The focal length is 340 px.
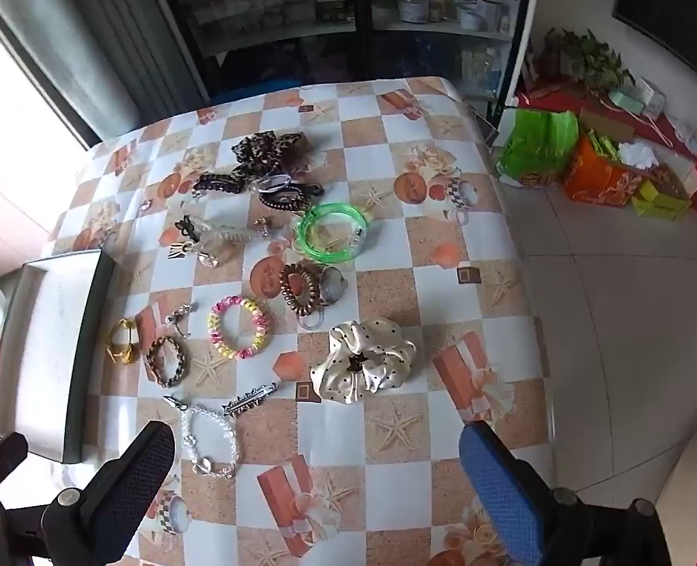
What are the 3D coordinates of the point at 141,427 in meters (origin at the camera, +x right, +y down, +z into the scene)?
(-0.228, 0.155, 0.298)

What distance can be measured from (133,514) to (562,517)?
112 mm

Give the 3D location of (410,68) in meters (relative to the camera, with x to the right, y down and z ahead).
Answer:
(0.200, -0.650, 0.863)

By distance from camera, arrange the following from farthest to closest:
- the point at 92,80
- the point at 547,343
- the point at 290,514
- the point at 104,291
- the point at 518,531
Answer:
the point at 547,343, the point at 92,80, the point at 104,291, the point at 290,514, the point at 518,531

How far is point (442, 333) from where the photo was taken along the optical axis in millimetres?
327

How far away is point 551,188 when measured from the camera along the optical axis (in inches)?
43.87

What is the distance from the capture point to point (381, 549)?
0.240 m

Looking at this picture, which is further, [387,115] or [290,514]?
[387,115]

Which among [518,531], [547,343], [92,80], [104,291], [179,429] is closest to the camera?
[518,531]

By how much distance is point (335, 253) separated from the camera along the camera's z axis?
36.0cm

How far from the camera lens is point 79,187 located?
48.5 centimetres

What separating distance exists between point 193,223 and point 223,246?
65 mm

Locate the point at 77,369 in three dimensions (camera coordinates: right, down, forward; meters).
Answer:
(-0.329, 0.095, 0.306)

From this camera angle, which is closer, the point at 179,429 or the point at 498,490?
the point at 498,490

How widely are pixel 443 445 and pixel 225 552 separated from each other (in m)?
0.243

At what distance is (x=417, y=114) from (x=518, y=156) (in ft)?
2.350

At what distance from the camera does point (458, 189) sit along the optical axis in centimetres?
39.7

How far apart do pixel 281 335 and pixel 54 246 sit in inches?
18.41

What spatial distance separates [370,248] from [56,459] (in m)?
0.482

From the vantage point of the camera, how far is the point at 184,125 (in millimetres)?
523

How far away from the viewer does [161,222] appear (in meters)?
0.419

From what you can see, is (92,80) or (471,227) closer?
(471,227)

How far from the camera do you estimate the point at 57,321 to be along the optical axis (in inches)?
13.97
